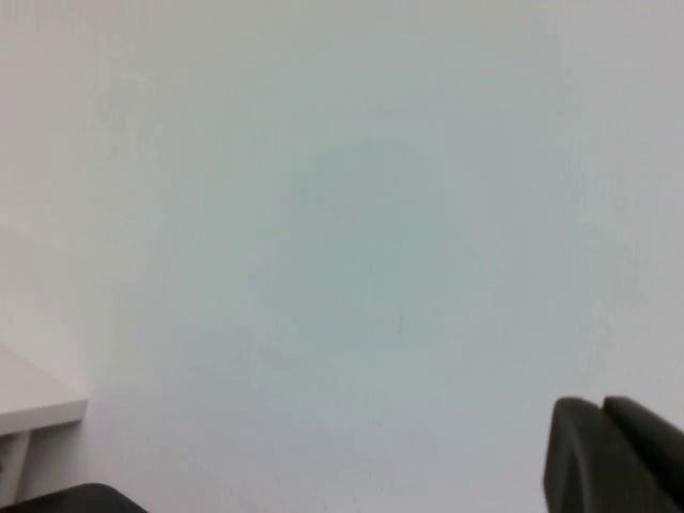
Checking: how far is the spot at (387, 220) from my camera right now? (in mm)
611 mm
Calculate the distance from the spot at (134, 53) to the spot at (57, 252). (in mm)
278 mm
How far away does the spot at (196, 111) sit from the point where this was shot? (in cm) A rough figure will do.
72 cm
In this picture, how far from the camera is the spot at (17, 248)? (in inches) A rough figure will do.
35 in
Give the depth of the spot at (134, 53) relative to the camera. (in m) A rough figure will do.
0.77 m
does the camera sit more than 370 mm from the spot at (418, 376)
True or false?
True
